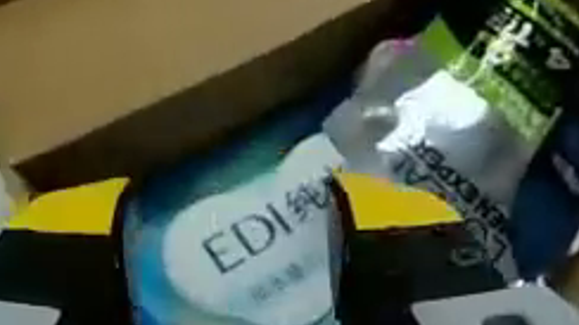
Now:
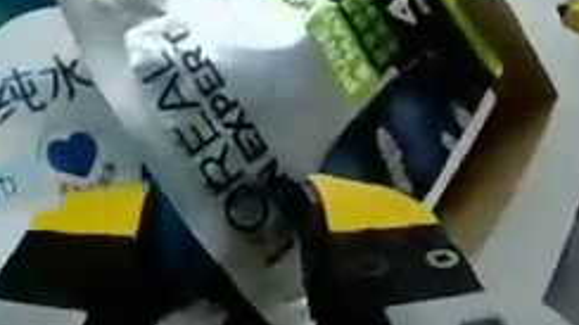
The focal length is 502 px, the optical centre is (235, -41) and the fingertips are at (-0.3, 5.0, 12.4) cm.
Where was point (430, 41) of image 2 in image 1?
out of view
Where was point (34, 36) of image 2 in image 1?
[309, 159]
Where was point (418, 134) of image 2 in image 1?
out of view
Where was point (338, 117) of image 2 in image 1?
[523, 157]
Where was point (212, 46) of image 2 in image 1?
[431, 136]
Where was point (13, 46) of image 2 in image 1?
[296, 170]
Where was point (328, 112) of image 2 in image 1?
[516, 156]
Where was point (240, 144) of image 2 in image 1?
[461, 193]
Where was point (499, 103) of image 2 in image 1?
out of view
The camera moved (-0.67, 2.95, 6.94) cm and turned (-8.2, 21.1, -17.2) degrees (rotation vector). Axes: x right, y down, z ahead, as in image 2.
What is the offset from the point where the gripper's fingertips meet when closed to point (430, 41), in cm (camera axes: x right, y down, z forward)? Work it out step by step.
In image 1: out of view, so can't triangulate
Estimated depth ≈ 18.4 cm
Right of the camera ≈ 7.6 cm
Down from the camera ≈ 3.2 cm
From the fingertips = (right, down, depth) - fingertips = (7.6, 3.2, 18.4) - (-0.3, 5.0, 12.4) = (7.9, -1.8, 6.0) cm
Would the fingertips close on that exact spot? no
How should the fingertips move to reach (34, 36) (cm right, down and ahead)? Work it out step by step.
In image 1: (309, 159)
Lens distortion: too large to triangulate
Estimated depth ≈ 14.8 cm
Right of the camera ≈ -6.3 cm
Down from the camera ≈ 2.4 cm
From the fingertips = (right, down, depth) - fingertips = (-6.3, 2.4, 14.8) - (-0.3, 5.0, 12.4) = (-6.0, -2.6, 2.4) cm
Would the fingertips close on that exact spot? no
